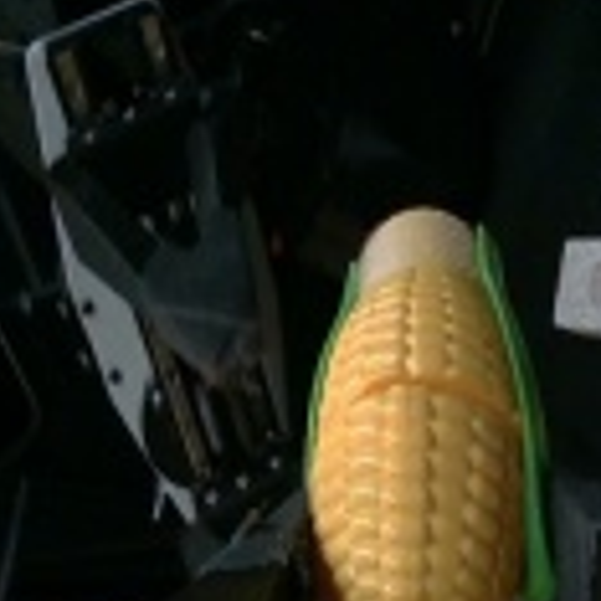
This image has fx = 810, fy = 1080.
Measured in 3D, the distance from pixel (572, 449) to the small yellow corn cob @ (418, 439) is 349 mm.
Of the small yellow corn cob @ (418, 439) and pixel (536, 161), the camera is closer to the small yellow corn cob @ (418, 439).
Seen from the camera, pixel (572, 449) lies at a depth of 444 mm.
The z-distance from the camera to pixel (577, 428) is 443 mm.
